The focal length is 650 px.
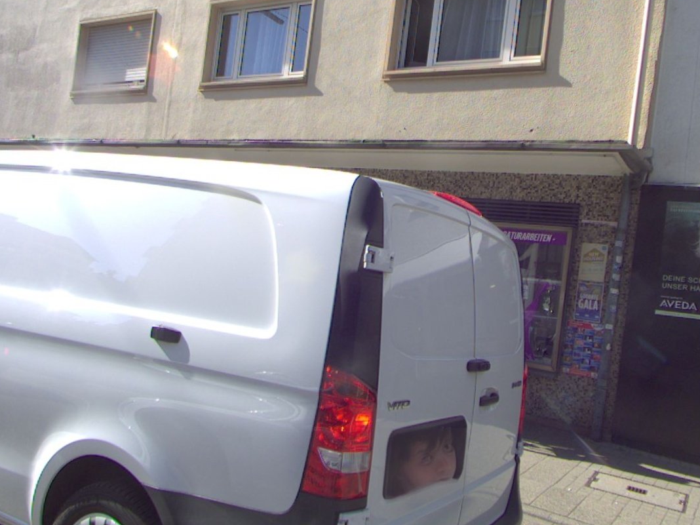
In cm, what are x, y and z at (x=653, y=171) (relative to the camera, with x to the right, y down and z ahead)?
(332, -95, 693)

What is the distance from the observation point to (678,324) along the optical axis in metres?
6.75

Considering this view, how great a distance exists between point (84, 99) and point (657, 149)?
10635 mm

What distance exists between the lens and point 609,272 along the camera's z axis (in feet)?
23.7

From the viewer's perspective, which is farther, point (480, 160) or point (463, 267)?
point (480, 160)

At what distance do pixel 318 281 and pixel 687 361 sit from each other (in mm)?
5965

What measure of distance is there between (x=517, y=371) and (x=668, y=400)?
4594 mm

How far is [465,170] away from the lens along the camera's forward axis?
27.0ft

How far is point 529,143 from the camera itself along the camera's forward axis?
310 inches

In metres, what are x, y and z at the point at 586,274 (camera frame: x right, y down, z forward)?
(2.75, 0.14, 7.40)

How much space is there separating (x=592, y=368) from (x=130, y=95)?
939 centimetres

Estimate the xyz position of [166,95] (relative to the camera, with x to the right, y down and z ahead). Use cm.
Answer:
(-325, -285, 1169)

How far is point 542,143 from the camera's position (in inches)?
307

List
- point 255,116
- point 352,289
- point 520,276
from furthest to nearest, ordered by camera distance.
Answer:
point 255,116
point 520,276
point 352,289

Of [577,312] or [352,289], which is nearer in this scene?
[352,289]

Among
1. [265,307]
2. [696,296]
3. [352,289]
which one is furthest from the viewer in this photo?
[696,296]

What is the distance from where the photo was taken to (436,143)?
28.2ft

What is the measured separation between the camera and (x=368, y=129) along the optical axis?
9.20 m

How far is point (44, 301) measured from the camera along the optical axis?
2.66 meters

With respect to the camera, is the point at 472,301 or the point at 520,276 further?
the point at 520,276

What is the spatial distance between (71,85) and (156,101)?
2631 mm

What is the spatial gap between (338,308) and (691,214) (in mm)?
6098

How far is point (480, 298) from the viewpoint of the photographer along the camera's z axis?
263 cm
